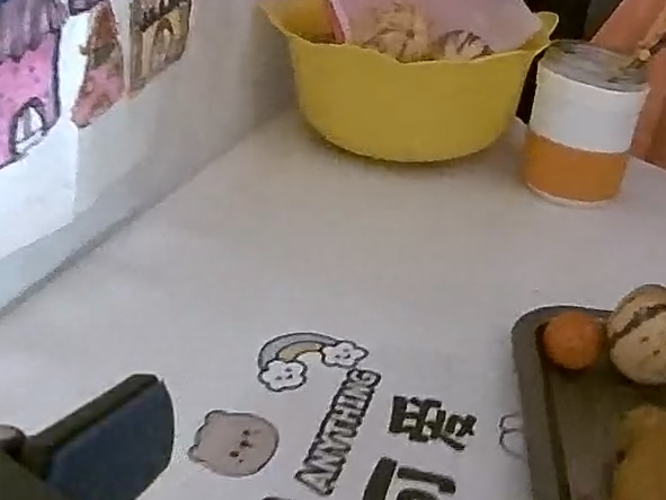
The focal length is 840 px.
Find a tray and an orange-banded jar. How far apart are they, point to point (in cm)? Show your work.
Tray: pixel (574, 413), depth ≈ 37.1 cm
Orange-banded jar: pixel (586, 97), depth ≈ 57.5 cm
Offset in the image plane ≈ 16.9 cm
Depth offset = 57.5 − 37.1 = 20.4 cm
Straight-line distance = √(offset in the image plane² + depth offset²) = √(16.9² + 20.4²) = 26.5 cm
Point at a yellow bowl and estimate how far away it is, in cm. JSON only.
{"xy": [379, 107], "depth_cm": 56.8}
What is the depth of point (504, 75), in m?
0.577
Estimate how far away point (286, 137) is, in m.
0.627
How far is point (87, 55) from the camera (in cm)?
35.6
